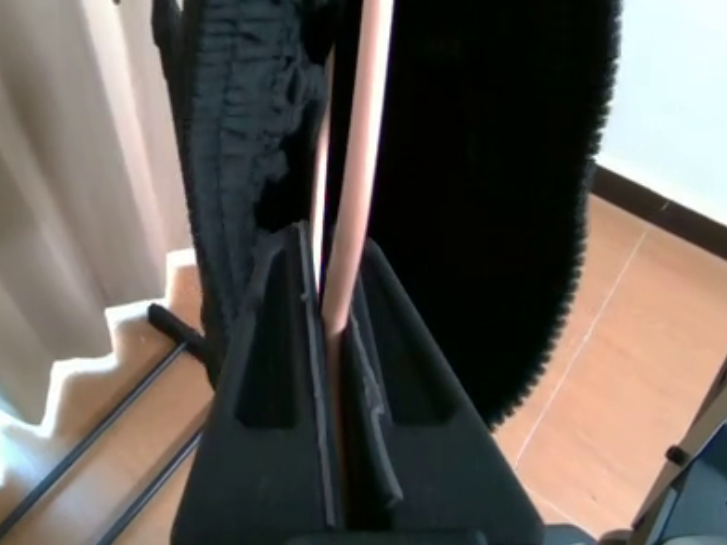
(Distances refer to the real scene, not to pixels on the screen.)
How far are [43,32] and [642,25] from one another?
1.210 metres

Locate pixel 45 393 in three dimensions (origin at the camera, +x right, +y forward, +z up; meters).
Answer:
(-0.642, 1.143, -0.247)

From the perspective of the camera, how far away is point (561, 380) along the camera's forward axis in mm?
1351

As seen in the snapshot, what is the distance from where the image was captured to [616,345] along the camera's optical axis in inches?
56.15

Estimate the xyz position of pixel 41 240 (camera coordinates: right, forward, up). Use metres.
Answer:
(-0.520, 0.914, 0.052)

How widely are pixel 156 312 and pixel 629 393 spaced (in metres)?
1.024

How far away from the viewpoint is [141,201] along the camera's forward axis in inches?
41.93

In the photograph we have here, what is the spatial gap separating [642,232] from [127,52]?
51.78 inches

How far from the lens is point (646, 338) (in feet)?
4.746

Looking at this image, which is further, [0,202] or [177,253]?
[177,253]

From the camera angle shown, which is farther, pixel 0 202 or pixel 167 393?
pixel 167 393

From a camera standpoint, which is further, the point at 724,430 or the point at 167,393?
the point at 167,393

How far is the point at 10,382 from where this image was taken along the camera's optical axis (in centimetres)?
101.8

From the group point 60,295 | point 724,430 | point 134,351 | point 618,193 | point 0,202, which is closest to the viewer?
point 724,430

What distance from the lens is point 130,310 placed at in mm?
1284

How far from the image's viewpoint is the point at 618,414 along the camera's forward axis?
132.4 centimetres

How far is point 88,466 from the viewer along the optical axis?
1.104 m

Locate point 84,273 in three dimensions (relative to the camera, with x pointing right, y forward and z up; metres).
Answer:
(-0.530, 1.088, -0.002)

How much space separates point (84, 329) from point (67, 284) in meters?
0.148

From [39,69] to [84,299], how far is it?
47.1 centimetres

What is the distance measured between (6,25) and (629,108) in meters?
1.331

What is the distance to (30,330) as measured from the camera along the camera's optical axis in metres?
1.049

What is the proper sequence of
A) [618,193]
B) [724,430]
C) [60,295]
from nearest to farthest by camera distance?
[724,430], [60,295], [618,193]
